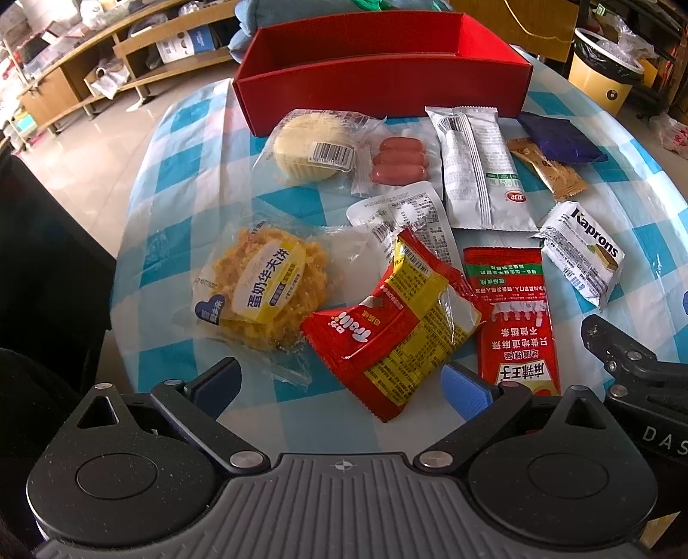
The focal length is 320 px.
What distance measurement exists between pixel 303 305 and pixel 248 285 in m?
0.035

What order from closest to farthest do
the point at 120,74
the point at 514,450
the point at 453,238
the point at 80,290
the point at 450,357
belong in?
the point at 514,450
the point at 450,357
the point at 453,238
the point at 80,290
the point at 120,74

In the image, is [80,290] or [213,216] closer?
[213,216]

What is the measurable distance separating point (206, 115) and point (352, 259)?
28.2 cm

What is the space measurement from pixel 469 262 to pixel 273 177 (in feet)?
0.570

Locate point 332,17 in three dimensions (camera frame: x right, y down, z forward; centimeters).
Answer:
(-1.5, -35.3, 30.3)

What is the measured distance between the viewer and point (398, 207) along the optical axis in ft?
0.720

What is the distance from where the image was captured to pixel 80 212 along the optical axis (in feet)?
2.282

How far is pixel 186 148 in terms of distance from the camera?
301 millimetres

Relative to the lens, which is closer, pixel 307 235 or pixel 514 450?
pixel 514 450

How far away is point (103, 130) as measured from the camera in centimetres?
91.1

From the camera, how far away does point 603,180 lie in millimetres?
232

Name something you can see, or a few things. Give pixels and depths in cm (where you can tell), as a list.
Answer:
- long white bar (477, 168): 22.0 cm
- red-and-yellow Trolli pack (396, 327): 16.5 cm
- pale cake (310, 148): 21.6 cm
- dark chair (43, 258)
- empty red box (383, 82): 24.3 cm
- yellow waffle cake (262, 284): 18.4 cm

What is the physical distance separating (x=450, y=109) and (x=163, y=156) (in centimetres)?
31.1

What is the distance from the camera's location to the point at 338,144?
8.46 inches

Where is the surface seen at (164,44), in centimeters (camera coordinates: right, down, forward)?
(-64.1, -88.1, 75.6)

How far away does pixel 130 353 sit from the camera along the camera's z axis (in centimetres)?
21.1

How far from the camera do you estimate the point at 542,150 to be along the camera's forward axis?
22.9 cm
